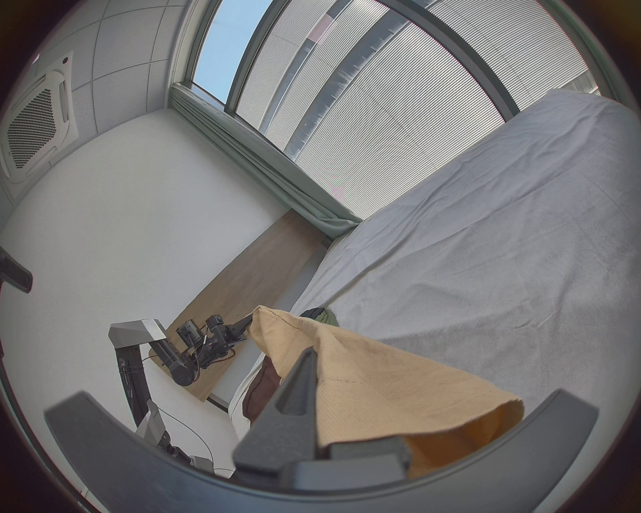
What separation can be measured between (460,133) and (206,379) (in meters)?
1.982

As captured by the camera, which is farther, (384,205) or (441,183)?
(384,205)

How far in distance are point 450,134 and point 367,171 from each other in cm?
59.6

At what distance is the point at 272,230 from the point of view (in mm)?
1299

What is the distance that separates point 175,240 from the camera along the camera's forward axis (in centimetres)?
91.2

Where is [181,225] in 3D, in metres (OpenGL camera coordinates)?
(-0.936, 0.207, -0.964)

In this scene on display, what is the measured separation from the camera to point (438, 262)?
1.264 ft

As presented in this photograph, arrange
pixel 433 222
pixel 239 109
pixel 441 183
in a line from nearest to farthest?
1. pixel 433 222
2. pixel 441 183
3. pixel 239 109

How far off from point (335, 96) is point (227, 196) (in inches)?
42.50

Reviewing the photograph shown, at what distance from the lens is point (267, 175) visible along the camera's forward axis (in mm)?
1312

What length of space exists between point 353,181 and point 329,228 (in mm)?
408

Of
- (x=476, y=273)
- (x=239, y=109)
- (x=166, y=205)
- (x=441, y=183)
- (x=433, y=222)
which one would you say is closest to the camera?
(x=476, y=273)

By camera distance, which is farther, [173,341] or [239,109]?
[239,109]

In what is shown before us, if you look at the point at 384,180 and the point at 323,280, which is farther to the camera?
the point at 384,180

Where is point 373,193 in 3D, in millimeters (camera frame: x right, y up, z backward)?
(386, 459, -1195)

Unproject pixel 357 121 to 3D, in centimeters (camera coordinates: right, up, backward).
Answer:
(23.7, 87.1, -92.9)

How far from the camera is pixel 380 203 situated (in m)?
1.216

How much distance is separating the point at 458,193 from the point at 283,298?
1.126 meters

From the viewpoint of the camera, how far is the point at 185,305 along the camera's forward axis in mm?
813

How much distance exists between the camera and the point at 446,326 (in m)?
0.257

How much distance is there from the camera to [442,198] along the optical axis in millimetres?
573

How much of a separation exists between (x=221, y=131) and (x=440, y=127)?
1670 mm

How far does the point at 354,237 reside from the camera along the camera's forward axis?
1.158 m
